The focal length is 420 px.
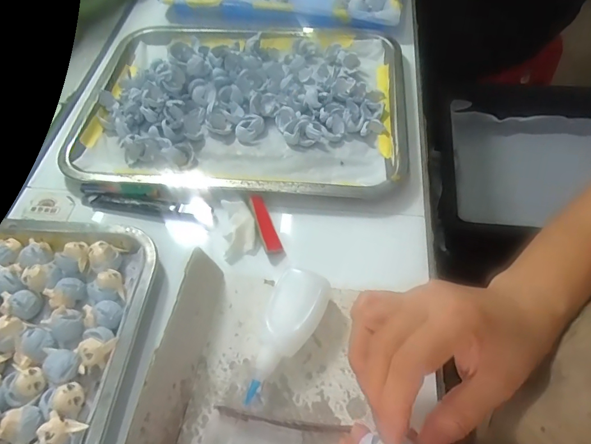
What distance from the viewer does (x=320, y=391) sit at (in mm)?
307

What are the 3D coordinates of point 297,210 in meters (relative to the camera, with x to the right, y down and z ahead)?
(0.002, -0.011, 0.399)

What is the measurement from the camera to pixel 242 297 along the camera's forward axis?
0.350 m

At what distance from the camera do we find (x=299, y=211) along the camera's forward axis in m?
0.399

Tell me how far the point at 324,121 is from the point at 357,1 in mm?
215

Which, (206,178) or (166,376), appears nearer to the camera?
(166,376)

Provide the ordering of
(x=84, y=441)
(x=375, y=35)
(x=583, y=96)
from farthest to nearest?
(x=583, y=96) → (x=375, y=35) → (x=84, y=441)

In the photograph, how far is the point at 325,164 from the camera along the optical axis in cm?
43.1

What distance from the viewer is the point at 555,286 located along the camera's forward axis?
0.265 meters

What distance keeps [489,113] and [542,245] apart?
0.553 m

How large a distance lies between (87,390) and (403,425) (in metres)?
0.231

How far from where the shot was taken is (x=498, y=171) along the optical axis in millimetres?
802

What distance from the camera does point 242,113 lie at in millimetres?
458

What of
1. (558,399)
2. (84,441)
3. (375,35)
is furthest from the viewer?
(375,35)

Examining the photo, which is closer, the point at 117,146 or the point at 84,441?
the point at 84,441

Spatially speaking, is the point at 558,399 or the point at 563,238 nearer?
the point at 558,399

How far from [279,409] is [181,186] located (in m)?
0.227

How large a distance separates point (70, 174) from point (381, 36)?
395 mm

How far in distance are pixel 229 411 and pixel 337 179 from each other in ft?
0.767

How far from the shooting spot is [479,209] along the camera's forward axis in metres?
0.821

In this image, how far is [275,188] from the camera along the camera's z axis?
395 millimetres

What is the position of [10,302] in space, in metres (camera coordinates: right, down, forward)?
(-0.223, 0.063, 0.330)

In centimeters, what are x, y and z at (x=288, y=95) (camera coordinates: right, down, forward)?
(-0.8, -14.2, 47.2)
